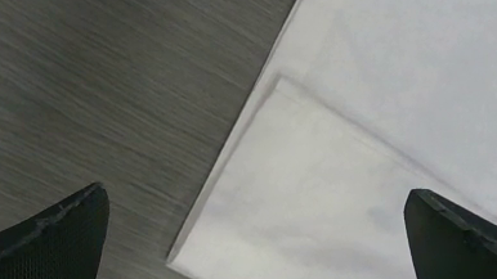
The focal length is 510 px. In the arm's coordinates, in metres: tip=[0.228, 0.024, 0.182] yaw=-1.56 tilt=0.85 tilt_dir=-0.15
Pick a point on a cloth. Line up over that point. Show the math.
Cloth: pixel (482, 9)
Spot straight below the gripper: (213, 153)
Gap right in the picture ≈ 0.184 m
Gap up in the picture ≈ 0.097 m
Picture right, in the arm's axes = (cos(yaw), sin(yaw)) = (cos(-1.56), sin(-1.56)) = (0.011, -1.000)
Picture up, in the arm's axes = (-sin(yaw), cos(yaw)) = (1.000, 0.011)
Move = gap right × picture right + gap up × picture up = 0.184 × (0.011, -1.000) + 0.097 × (1.000, 0.011) = (0.099, -0.183) m
New position = tip + move = (0.228, 0.024) + (0.099, -0.183) = (0.327, -0.159) m
Length of the move = √(0.099² + (-0.183)²) = 0.208 m
Already lined up (within 0.02 m)? 0.208 ≥ 0.02, so no
